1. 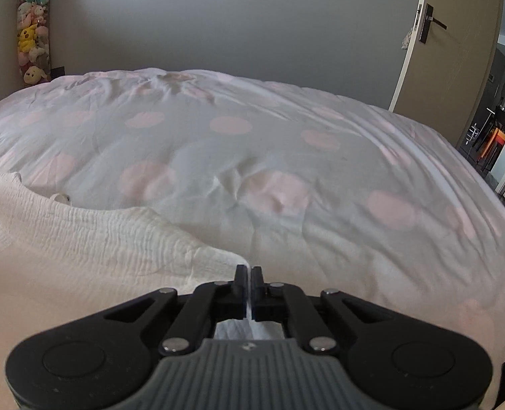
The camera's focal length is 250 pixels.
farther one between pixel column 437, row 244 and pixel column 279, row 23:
pixel column 279, row 23
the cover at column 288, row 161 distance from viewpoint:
33 centimetres
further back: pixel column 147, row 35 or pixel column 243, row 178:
pixel column 147, row 35
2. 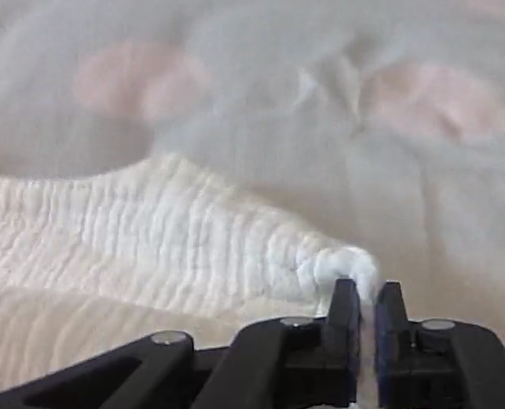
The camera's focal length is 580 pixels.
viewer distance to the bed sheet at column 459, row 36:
34 centimetres
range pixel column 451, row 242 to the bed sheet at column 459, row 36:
19 centimetres
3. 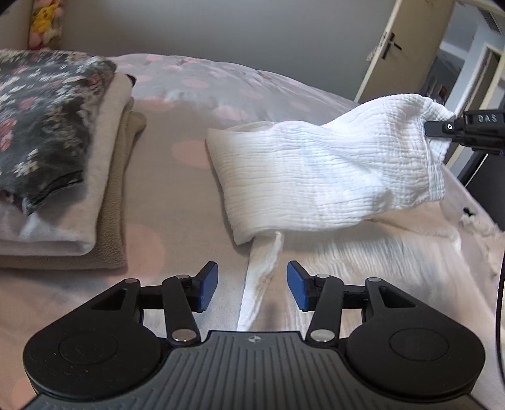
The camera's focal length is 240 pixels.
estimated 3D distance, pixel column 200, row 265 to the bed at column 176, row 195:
9 centimetres
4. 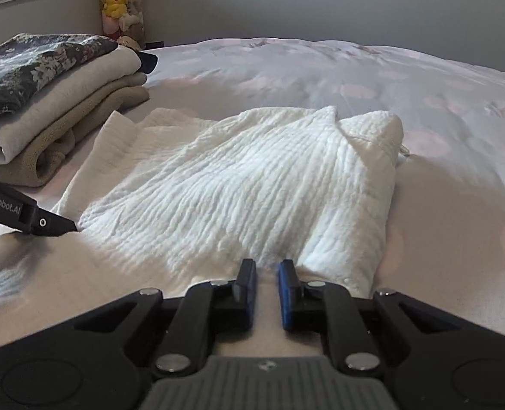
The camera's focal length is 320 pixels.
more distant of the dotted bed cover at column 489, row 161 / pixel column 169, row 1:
pixel column 169, row 1
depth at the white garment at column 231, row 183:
17 centimetres
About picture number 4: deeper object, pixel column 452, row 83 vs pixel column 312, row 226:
pixel column 452, row 83
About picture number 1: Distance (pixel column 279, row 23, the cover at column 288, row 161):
123 centimetres
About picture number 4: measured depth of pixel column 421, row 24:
132 centimetres
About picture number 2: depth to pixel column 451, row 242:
21 centimetres
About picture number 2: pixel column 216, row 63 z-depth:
30 centimetres
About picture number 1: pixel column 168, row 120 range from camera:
39 centimetres
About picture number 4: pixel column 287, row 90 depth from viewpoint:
47 centimetres
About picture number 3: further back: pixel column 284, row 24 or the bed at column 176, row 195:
pixel column 284, row 24
